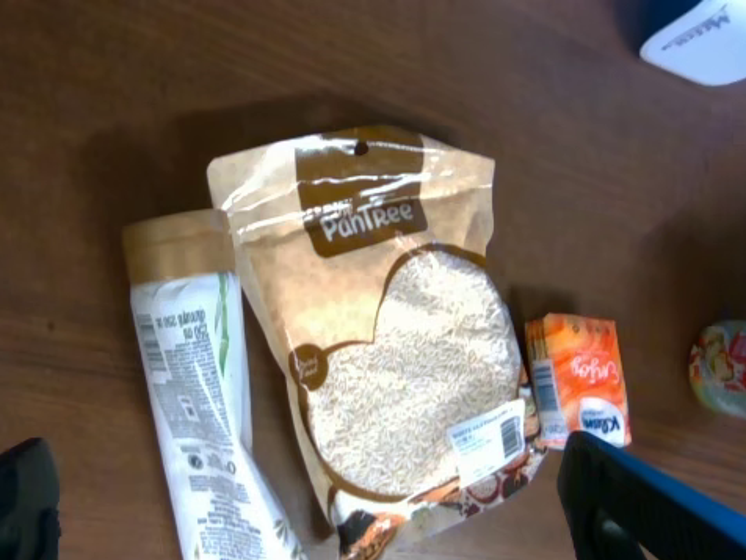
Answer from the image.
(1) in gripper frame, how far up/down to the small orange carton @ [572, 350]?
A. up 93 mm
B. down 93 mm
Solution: B
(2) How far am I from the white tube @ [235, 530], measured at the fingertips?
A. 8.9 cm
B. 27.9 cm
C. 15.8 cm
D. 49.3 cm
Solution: C
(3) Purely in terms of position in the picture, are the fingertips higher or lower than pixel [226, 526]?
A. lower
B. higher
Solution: B
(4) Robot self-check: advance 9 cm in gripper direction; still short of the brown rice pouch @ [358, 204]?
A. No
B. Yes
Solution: B
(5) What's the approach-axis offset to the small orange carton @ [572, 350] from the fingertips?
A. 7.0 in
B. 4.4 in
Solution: A
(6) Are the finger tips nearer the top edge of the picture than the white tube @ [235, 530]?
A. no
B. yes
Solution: B
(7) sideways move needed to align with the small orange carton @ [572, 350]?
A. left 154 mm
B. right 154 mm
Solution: B
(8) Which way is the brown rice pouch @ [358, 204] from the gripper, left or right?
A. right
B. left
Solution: A
